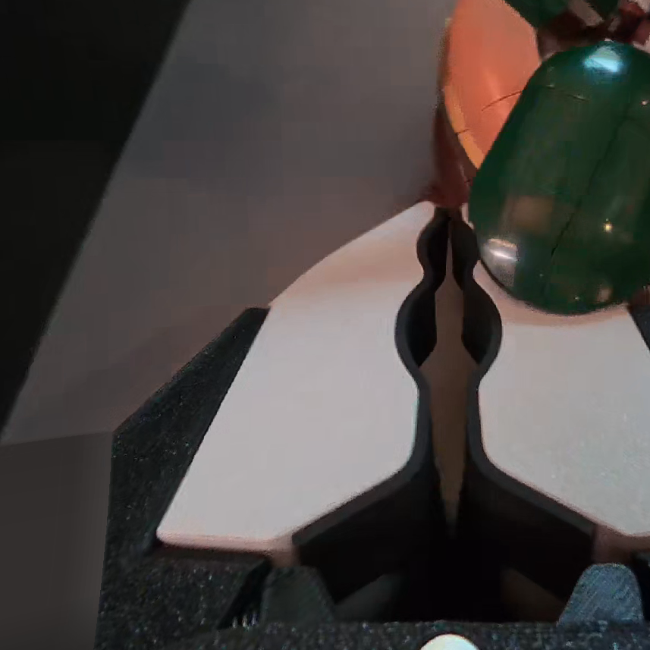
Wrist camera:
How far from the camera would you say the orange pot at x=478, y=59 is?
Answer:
~11.5 cm
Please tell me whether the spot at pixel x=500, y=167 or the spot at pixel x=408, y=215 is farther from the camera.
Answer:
the spot at pixel x=408, y=215
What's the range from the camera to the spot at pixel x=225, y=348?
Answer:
~9.4 cm
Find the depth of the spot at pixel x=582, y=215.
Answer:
~8.1 cm
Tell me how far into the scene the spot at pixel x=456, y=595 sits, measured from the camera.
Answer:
~16.7 cm
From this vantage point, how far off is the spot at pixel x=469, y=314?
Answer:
~10.2 cm
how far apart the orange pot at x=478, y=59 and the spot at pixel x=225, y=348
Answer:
~7.5 cm
